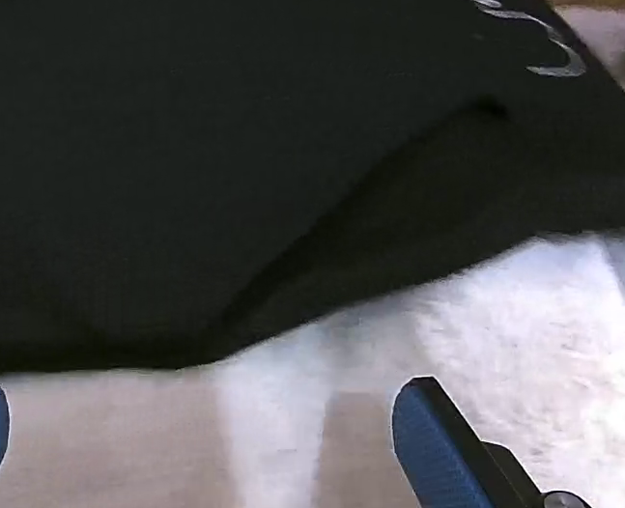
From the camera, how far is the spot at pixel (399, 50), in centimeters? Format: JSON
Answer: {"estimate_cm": 18.0}
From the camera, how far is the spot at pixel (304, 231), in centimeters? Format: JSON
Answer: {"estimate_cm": 14.8}
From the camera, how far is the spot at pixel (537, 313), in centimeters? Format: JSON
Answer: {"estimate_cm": 13.3}
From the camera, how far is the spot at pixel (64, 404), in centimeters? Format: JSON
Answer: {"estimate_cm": 13.4}
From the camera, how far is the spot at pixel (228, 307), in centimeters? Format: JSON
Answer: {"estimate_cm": 13.8}
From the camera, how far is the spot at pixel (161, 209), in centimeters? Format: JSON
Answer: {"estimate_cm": 15.1}
